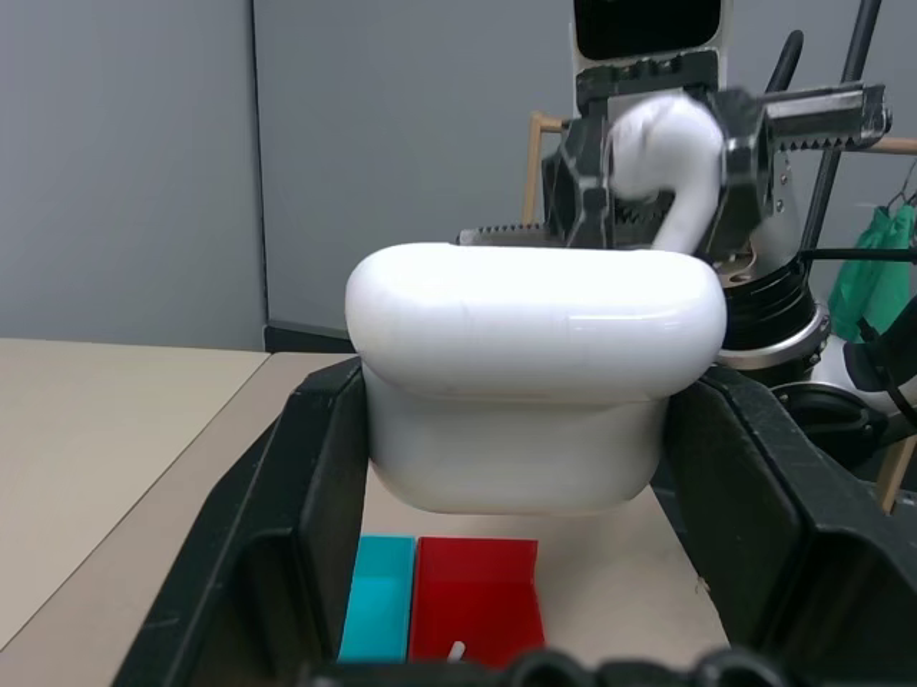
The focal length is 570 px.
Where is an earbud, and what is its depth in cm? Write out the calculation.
Position in the image: (672, 159)
Opposite edges: (610, 165), (720, 178)
Size in the image = √((720 − 610)² + (178 − 165)²) = 111 px
Physical size ≈ 2.5 cm
Depth = focal length × physical size ÷ size in the image = 570 × 2.5 ÷ 111 = 12.8 cm
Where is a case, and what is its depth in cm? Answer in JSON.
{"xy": [538, 378], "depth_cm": 7.4}
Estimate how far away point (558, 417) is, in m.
0.086
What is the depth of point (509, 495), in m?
0.091
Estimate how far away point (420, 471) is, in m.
0.091
